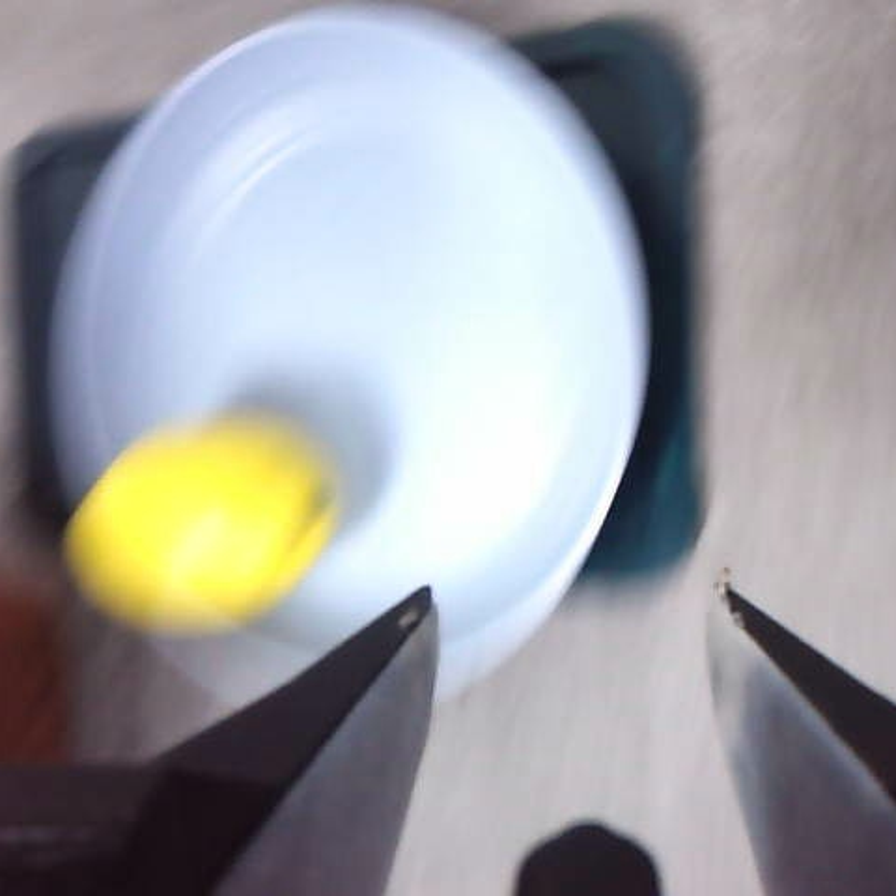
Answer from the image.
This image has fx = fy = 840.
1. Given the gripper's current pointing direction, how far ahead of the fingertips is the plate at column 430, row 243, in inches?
5.5
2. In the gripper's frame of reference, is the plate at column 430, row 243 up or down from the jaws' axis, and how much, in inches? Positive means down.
-1.5
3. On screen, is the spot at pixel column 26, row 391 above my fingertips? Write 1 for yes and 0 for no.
1
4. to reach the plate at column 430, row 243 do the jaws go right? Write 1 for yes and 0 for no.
0
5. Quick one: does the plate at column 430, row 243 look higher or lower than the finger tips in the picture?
higher
